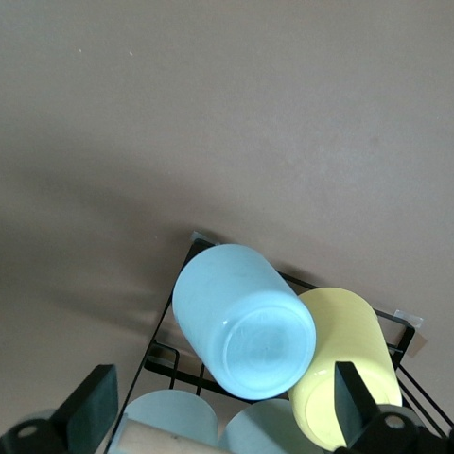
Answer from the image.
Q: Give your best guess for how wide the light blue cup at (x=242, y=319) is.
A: About 6 cm, judging by the image.
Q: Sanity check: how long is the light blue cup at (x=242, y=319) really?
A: It's about 10 cm long.
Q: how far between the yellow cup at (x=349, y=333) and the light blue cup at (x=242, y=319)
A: approx 8 cm
